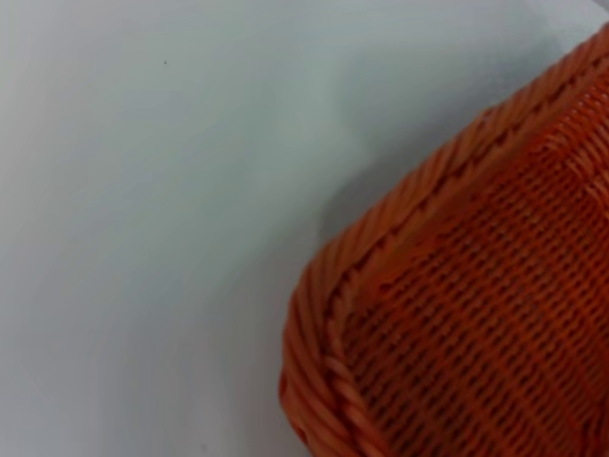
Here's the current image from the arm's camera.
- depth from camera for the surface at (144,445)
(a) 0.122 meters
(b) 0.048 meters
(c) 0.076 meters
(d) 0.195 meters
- d
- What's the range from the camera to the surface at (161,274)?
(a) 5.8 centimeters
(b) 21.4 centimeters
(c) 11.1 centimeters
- b
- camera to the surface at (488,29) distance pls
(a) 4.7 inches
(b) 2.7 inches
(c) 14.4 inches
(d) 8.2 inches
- c
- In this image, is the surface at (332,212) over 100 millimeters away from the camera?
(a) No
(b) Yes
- b
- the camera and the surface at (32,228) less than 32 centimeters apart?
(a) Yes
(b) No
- a
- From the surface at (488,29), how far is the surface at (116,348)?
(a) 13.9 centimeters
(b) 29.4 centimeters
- b
